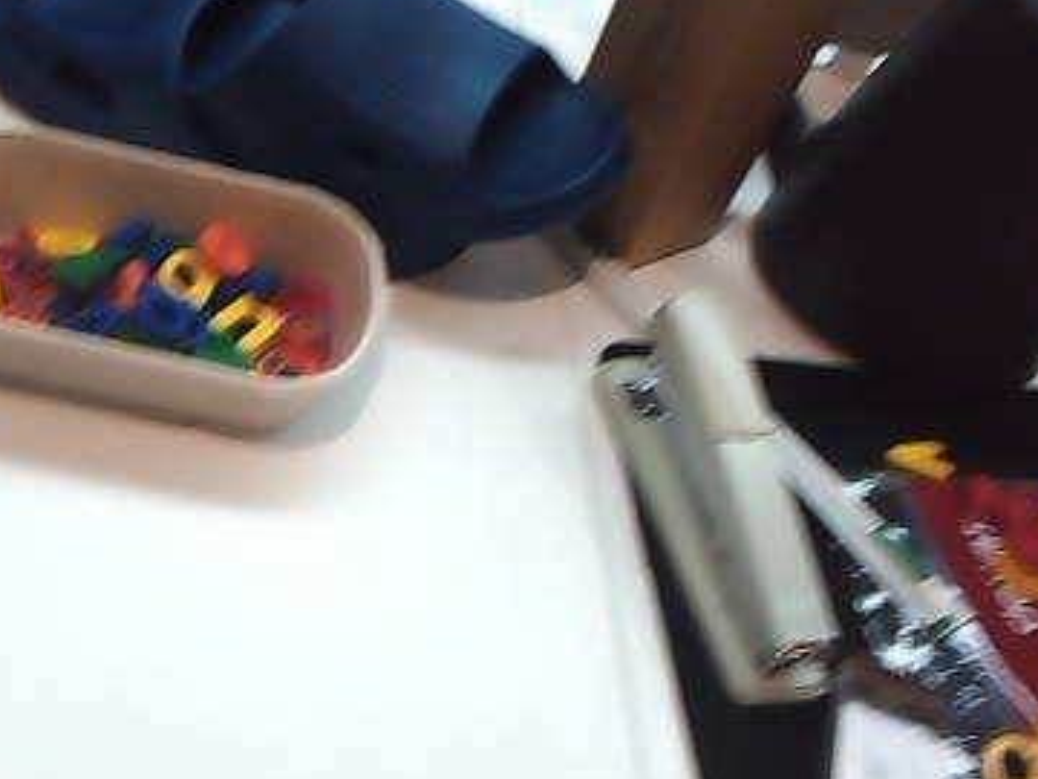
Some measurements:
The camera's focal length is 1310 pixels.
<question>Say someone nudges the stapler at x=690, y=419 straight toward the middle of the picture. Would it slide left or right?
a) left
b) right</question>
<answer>a</answer>
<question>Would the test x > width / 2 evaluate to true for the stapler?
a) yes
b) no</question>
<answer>a</answer>
